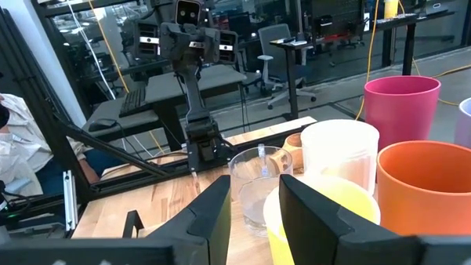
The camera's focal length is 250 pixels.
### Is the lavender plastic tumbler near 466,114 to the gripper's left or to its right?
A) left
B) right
B)

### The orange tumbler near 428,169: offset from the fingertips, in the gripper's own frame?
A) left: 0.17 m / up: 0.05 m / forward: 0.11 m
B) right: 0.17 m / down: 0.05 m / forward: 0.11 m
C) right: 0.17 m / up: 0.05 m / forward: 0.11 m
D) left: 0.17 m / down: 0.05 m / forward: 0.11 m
B)

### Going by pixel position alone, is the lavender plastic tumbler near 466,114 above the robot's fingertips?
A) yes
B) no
A)

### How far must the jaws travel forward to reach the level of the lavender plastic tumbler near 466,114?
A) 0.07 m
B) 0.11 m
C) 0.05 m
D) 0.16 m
B)

